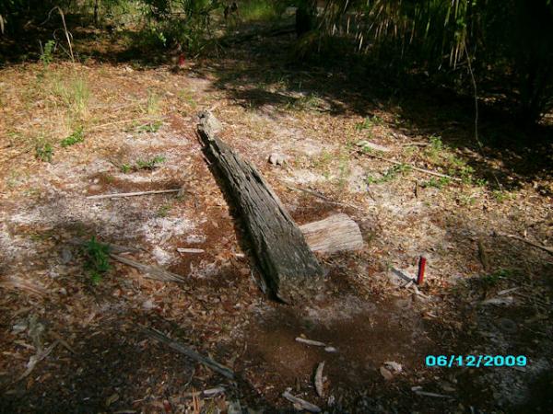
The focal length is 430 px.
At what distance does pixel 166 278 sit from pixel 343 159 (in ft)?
8.45

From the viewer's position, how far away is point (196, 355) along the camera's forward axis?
8.33ft

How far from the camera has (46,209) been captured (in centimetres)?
360

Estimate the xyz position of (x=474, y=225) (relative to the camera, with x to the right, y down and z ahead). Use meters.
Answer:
(1.82, 0.17, 3.95)

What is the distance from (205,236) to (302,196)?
1.11 meters

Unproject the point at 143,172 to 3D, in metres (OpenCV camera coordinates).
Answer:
(-1.33, -0.34, 4.27)

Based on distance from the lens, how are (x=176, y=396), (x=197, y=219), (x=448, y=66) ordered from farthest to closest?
(x=448, y=66) > (x=197, y=219) > (x=176, y=396)

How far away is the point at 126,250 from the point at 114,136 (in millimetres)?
2015

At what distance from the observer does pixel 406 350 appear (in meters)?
2.71

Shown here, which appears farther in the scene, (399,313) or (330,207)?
(330,207)

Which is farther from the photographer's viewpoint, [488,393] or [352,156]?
[352,156]

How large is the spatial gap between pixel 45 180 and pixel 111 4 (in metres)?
4.96

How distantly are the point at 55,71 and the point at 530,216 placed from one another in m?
6.39

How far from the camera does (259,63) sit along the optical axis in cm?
760

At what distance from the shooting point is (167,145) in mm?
4758

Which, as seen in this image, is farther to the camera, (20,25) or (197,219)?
(20,25)

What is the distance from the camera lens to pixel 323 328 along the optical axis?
279cm

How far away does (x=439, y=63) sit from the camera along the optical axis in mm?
5949

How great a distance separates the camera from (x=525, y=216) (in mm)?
4109

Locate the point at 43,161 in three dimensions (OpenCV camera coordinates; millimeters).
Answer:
(-2290, -449, 4223)

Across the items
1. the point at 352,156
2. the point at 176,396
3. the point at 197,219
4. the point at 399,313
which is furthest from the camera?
the point at 352,156

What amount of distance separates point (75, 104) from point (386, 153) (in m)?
3.79

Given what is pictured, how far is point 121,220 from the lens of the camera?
3588 mm
